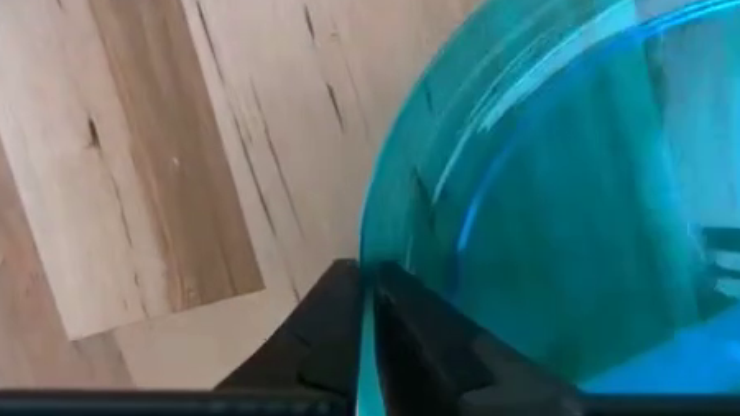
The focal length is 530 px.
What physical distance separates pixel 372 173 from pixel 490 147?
25 millimetres

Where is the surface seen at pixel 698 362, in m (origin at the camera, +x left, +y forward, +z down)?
(-0.070, 0.120, 0.033)

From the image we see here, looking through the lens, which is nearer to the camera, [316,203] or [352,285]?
[352,285]

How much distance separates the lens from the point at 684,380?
0.12 m

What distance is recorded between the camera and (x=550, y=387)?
6.2cm

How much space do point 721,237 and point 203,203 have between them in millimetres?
110

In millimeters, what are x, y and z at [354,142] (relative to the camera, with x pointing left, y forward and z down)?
(4, 116, -14)

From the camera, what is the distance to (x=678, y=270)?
0.12m

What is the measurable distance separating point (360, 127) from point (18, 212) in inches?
3.07

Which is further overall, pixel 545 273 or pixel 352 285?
pixel 545 273

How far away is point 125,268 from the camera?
4.53 inches

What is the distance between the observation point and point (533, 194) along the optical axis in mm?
114

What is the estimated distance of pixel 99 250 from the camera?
114 mm

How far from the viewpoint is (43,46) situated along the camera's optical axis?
107 millimetres

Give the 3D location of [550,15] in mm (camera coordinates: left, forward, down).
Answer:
(-38, 114, -41)

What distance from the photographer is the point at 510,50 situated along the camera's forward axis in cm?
11.4

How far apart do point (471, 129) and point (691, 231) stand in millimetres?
51

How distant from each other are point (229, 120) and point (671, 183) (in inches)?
3.70

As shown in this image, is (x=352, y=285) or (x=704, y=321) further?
(x=704, y=321)

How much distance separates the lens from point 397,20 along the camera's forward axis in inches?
4.47

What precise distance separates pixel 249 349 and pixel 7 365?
56 mm
